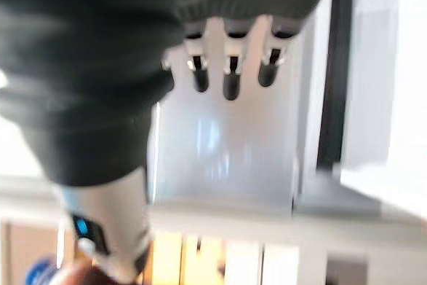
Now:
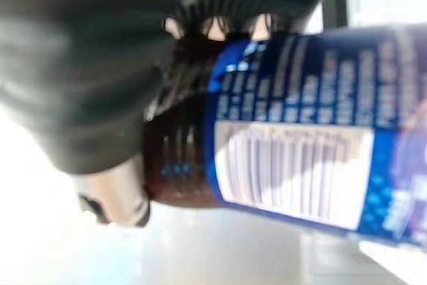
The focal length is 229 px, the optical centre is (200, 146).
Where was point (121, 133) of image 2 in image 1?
on the gripper
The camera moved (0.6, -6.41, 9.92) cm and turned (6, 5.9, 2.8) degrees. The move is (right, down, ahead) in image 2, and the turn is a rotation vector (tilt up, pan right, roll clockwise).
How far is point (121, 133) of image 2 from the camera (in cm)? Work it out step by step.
Same point in image 1: it moves with the camera, so can't triangulate
Depth by eye ~ 6.8 cm
